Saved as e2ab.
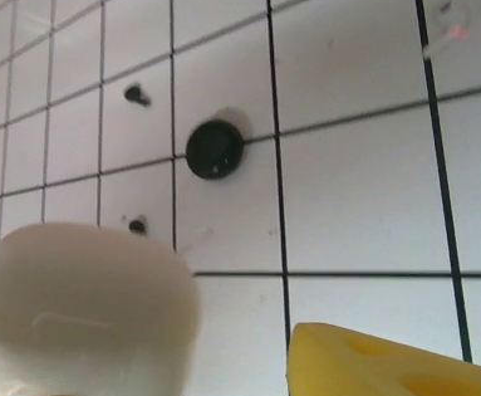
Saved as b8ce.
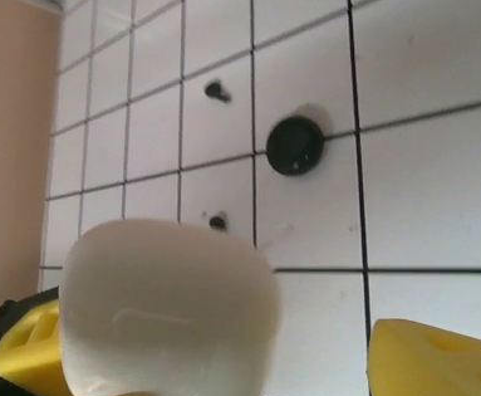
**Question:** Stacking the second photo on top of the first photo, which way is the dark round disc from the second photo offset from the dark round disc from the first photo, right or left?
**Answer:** right

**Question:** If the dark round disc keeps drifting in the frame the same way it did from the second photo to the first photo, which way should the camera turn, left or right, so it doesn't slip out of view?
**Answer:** left

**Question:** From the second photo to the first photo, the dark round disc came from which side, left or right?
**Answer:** right

